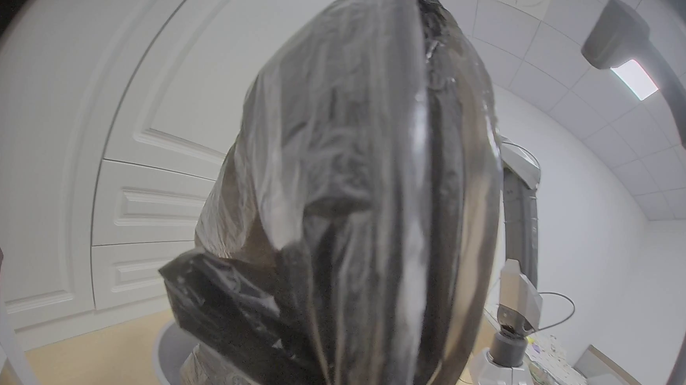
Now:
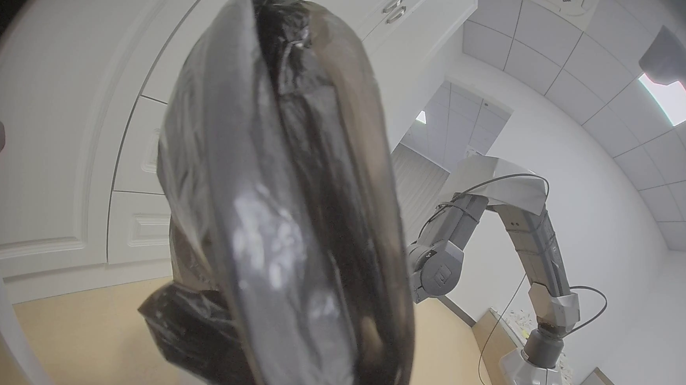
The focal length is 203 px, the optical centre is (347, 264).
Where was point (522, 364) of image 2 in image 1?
[487, 365]
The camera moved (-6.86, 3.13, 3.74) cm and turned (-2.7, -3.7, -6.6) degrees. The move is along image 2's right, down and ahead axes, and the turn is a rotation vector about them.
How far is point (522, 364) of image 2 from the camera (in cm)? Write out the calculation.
Match in image 1: (487, 365)
Lens distortion: too large to triangulate
Estimated depth ≈ 33.0 cm
